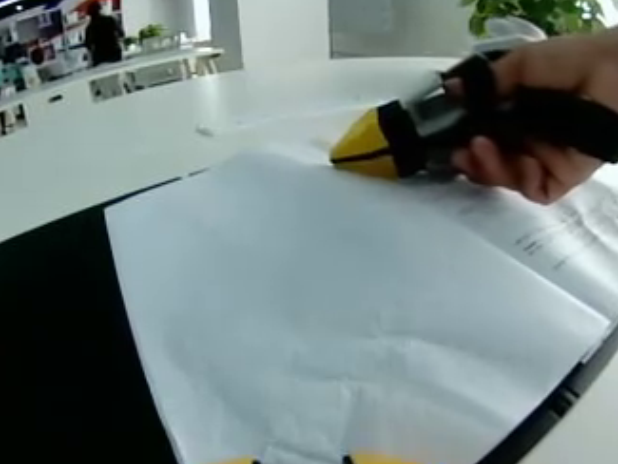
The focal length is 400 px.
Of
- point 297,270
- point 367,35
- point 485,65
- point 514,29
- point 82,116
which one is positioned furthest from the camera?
point 367,35

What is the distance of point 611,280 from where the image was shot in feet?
0.569

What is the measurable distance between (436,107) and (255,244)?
14.6cm

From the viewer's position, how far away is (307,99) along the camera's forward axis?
0.599 m

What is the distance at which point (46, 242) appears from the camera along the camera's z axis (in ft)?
0.850

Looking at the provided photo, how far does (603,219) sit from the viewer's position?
9.04 inches

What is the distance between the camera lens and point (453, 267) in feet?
0.634

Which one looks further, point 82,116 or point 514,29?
point 82,116

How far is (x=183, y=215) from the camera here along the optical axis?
269mm

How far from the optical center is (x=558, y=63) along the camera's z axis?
7.71 inches

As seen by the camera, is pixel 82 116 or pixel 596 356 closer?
pixel 596 356

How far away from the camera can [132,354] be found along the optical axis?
16.1 centimetres

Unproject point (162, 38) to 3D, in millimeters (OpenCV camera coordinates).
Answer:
(-1614, -2225, 3954)

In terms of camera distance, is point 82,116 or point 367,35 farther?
point 367,35

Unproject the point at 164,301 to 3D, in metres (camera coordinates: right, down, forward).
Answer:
(-0.073, 0.034, 0.191)

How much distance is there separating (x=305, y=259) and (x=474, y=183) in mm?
147

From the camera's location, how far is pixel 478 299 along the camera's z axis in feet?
0.563

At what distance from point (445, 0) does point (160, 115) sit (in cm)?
270.7

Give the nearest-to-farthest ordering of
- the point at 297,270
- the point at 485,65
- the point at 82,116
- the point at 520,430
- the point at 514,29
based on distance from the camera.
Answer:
the point at 520,430
the point at 297,270
the point at 485,65
the point at 514,29
the point at 82,116

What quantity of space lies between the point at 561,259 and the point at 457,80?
5.05 inches

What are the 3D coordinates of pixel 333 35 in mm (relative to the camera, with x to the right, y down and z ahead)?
(242, -1903, 3533)

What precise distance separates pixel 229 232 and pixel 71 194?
20.8 cm

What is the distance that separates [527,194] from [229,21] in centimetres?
289.4
